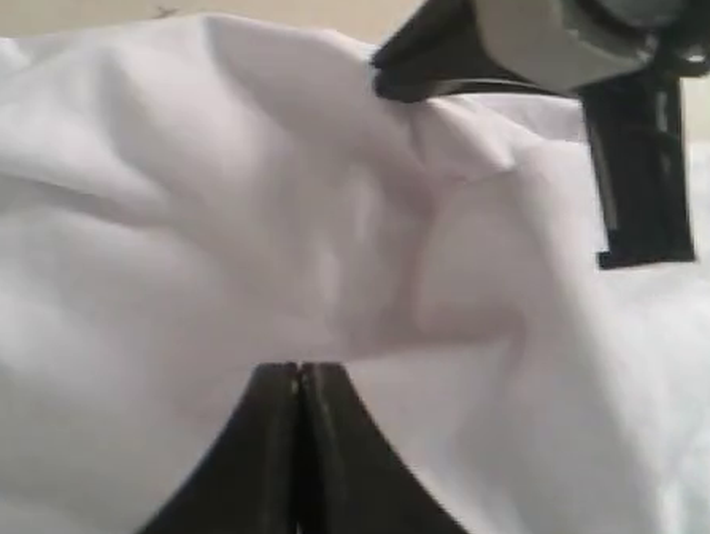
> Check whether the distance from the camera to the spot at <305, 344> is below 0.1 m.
no
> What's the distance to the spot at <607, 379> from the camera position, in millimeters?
About 254 mm from the camera.
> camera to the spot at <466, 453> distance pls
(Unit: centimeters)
That's 26 cm.
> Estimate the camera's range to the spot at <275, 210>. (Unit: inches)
Its depth is about 11 in.
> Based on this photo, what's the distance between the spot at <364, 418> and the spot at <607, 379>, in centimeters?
About 17 cm, straight-line.
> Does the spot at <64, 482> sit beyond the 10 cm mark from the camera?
yes
